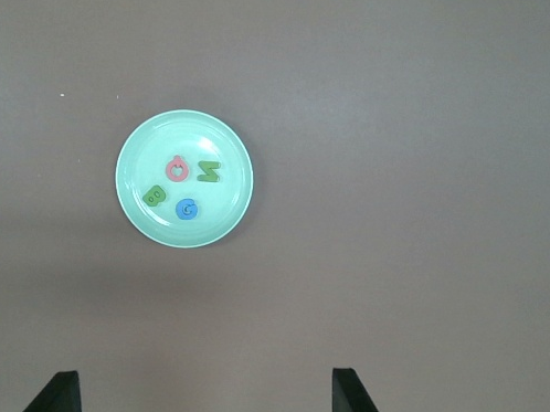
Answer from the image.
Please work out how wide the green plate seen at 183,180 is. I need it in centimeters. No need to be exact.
The green plate seen at 183,180: about 20 centimeters.
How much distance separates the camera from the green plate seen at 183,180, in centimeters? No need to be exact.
That's 64 centimeters.
